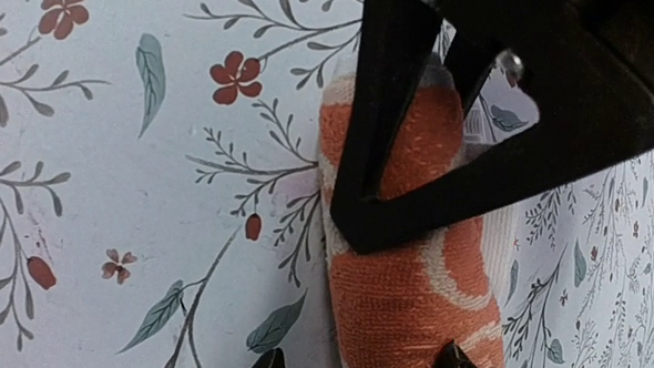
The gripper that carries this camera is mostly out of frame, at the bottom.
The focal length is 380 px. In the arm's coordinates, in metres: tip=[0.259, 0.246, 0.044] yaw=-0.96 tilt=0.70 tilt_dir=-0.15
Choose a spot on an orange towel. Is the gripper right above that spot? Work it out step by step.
Orange towel: at (419, 295)
Where the gripper would land: (358, 362)
Error right in the picture ≈ 0.012 m
Error up in the picture ≈ 0.021 m
Picture right, in the arm's axes = (cos(yaw), sin(yaw)) = (cos(-0.96), sin(-0.96)) = (0.574, -0.819)
Picture up, in the arm's axes = (-sin(yaw), cos(yaw)) = (0.819, 0.574)
Move = error right × picture right + error up × picture up = 0.012 × (0.574, -0.819) + 0.021 × (0.819, 0.574) = (0.024, 0.002) m
Target = tip + move = (0.259, 0.246) + (0.024, 0.002) = (0.283, 0.248) m
Length of the move = √(0.024² + 0.002²) = 0.024 m
Lined up (within 0.02 m)? 0.024 ≥ 0.02, so no
